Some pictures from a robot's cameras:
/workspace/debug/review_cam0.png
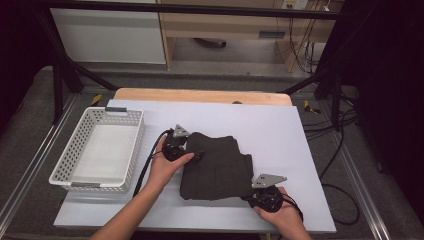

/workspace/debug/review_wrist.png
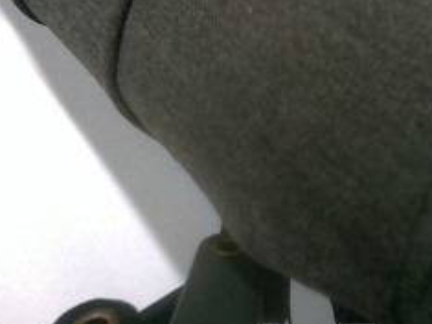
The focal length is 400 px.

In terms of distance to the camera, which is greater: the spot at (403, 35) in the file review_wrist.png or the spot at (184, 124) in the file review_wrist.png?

The spot at (184, 124) in the file review_wrist.png.

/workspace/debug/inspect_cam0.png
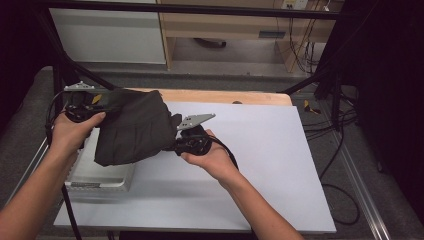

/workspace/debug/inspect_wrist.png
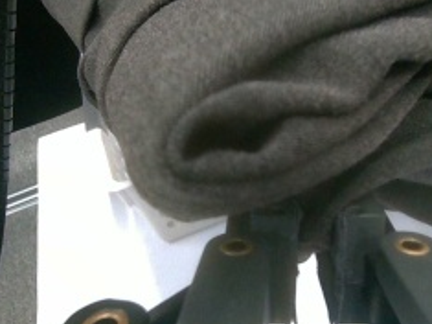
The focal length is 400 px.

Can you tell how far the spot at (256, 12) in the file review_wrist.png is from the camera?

6.1 cm.

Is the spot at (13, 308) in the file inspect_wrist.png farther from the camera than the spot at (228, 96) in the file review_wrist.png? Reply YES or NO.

YES.

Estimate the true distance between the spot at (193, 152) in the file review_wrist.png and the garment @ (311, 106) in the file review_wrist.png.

2.4 cm.

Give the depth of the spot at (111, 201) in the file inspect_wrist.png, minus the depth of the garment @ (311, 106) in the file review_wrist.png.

29.4 cm.

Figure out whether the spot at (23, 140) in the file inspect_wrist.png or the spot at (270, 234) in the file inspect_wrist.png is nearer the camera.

The spot at (270, 234) in the file inspect_wrist.png.

